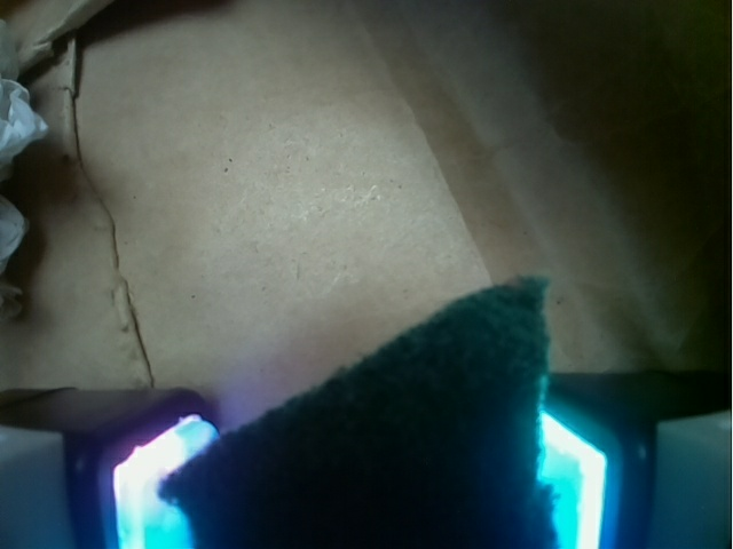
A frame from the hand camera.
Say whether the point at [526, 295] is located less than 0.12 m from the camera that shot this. Yes.
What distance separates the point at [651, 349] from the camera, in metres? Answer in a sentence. Along the camera's viewing axis, the point at [651, 349] is 0.063 m out.
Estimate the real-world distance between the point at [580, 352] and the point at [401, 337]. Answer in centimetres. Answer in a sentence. The Euclidean distance from the point at [580, 352] to the point at [401, 337] measures 3.2 cm.
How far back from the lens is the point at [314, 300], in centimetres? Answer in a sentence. Seen from the camera, the point at [314, 300] lies at a depth of 6.8 cm.
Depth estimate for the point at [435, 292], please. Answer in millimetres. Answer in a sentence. The camera is separated from the point at [435, 292] by 68 mm.
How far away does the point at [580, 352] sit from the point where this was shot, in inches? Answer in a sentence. The camera is separated from the point at [580, 352] by 2.6 in.
